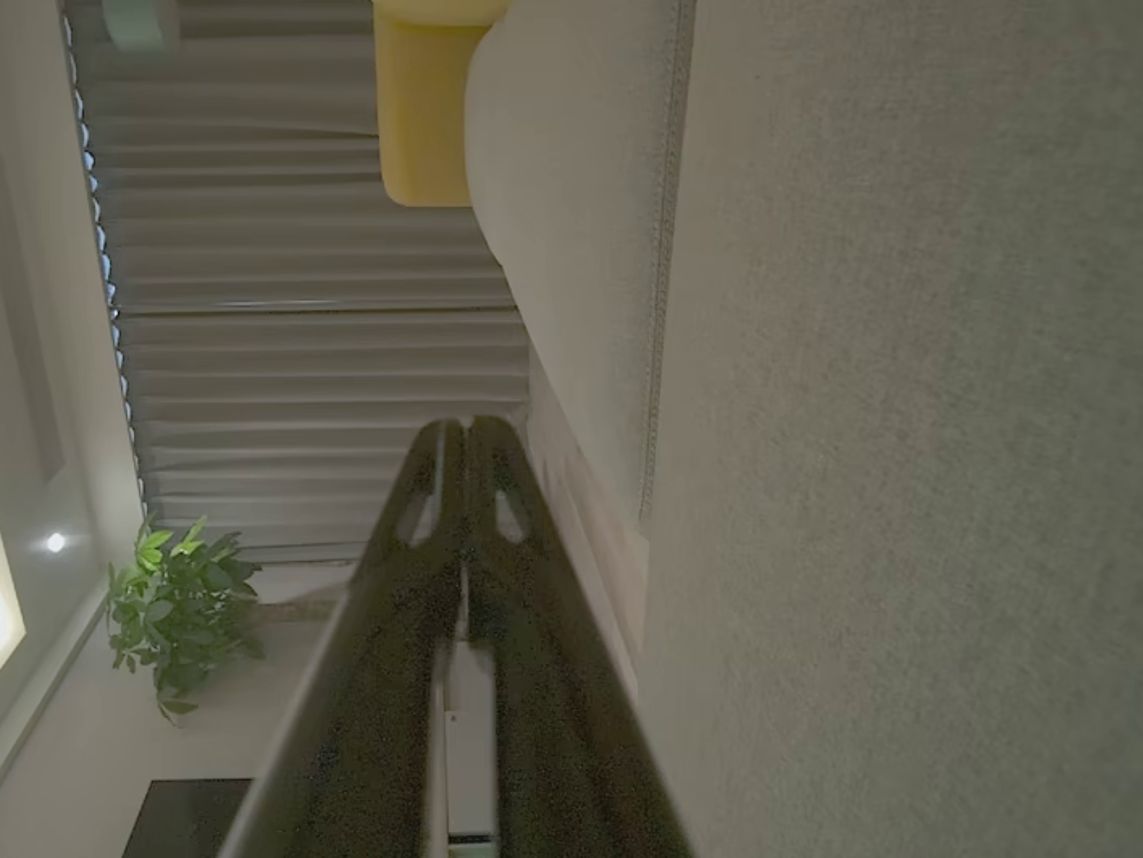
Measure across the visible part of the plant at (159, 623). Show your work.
Actual size: about 69.8 cm
Endpoints: (115, 658), (242, 561)
Apparent size = sqrt((242 - 115)^2 + (658 - 561)^2) = 160 px
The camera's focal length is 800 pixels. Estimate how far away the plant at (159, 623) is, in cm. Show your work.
Distance from the camera = focal length * actual size / apparent size = 800 * 69.8 / 160 = 349.0 cm
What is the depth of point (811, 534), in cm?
24.4
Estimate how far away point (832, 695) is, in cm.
23.4
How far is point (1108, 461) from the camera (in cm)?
14.1
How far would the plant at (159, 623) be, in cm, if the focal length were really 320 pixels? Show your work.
Distance from the camera = focal length * actual size / apparent size = 320 * 69.8 / 160 = 139.6 cm
